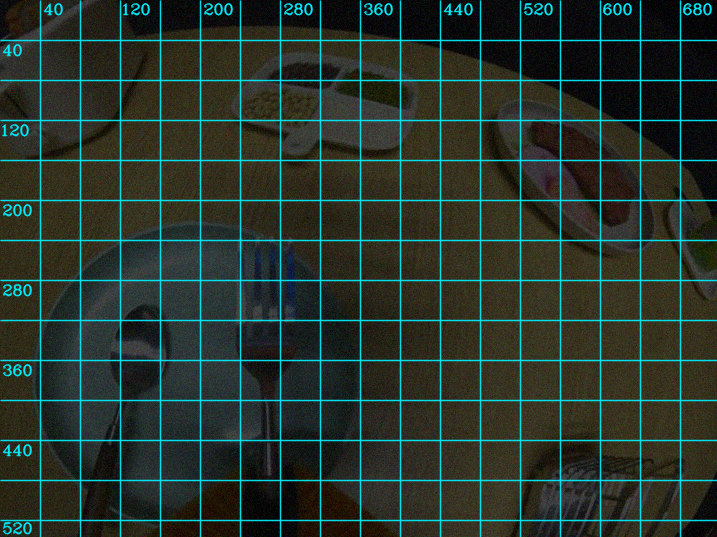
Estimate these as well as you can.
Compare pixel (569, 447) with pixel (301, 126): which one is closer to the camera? pixel (569, 447)
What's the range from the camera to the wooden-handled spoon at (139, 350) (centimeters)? 19.4 cm
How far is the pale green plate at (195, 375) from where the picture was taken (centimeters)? 20.0 cm
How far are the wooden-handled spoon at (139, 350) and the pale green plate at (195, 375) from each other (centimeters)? 4.1 cm
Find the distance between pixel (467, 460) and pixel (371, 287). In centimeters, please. 14.9 cm
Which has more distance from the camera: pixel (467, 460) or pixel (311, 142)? pixel (311, 142)
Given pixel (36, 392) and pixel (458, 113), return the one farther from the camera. pixel (458, 113)
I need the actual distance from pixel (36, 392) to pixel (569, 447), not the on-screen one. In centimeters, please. 38.0 cm
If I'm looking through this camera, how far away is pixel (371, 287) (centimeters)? 24.8 cm
